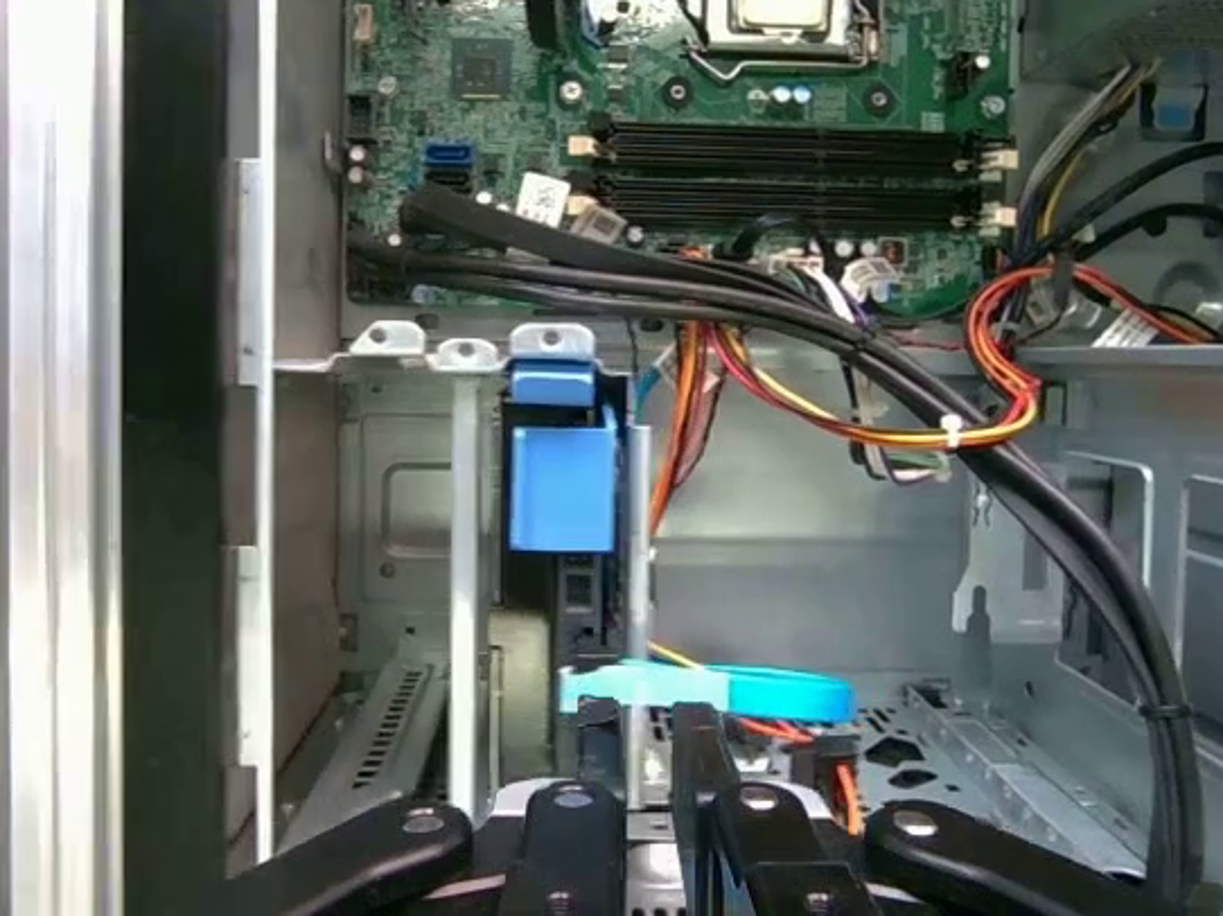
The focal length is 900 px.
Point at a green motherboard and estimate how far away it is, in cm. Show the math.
Position in the image: (443, 59)
Edge pixels: (348, 32), (1012, 32)
Size in pixels = 1012 − 348 = 664 px
Actual size ≈ 24.6 cm
Distance from the camera = focal length × actual size ÷ size in pixels = 900 × 24.6 ÷ 664 = 33.3 cm
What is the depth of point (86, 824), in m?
0.35
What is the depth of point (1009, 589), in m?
0.29
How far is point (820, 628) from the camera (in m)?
0.35
